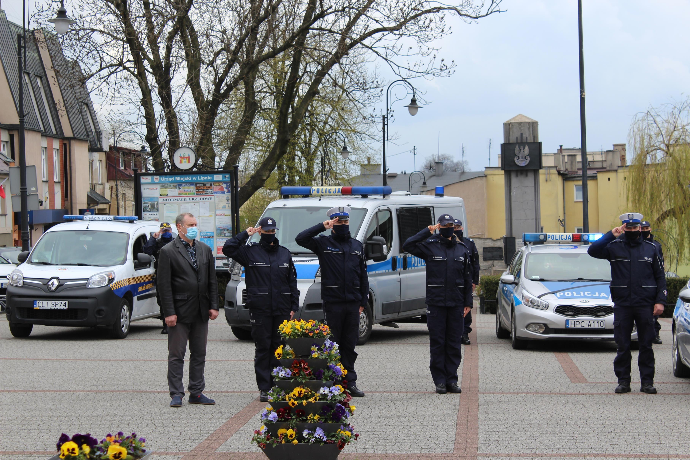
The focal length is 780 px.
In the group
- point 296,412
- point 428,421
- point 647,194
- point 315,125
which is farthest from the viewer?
point 315,125

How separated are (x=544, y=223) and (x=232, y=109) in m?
38.7

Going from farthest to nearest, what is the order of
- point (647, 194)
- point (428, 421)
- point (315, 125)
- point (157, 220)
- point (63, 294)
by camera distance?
point (315, 125) > point (647, 194) > point (157, 220) > point (63, 294) > point (428, 421)

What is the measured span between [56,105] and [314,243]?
37465 mm

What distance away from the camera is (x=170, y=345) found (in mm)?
7969

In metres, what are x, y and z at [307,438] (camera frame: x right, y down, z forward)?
(-0.25, 1.39, 5.24)

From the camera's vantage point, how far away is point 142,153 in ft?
75.5

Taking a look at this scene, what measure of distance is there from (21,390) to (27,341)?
15.5 feet

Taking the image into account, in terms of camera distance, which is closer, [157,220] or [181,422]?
[181,422]

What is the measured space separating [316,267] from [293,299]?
148 inches

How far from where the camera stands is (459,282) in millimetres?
8578

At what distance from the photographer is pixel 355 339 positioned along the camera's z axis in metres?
8.39

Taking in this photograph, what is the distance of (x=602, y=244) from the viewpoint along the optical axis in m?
8.60

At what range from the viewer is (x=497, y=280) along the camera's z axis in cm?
1892

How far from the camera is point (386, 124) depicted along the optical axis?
97.1 ft

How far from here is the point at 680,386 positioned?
883 cm

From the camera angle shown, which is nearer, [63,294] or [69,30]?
[63,294]

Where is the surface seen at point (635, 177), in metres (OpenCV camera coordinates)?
(10.71, -1.93, 28.91)

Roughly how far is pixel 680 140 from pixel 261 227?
959 inches

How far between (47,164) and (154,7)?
26.0 m

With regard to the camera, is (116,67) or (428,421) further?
(116,67)

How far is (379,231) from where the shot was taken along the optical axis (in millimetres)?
12594

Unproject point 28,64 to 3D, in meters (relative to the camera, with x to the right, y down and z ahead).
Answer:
(-17.16, -8.97, 42.47)
